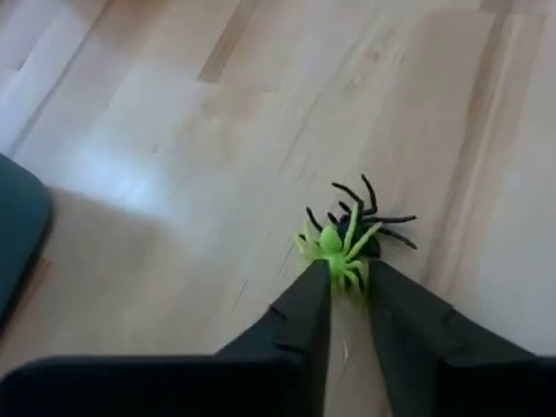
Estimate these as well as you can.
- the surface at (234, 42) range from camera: 172 mm
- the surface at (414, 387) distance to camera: 67 mm
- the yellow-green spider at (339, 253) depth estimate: 109 mm
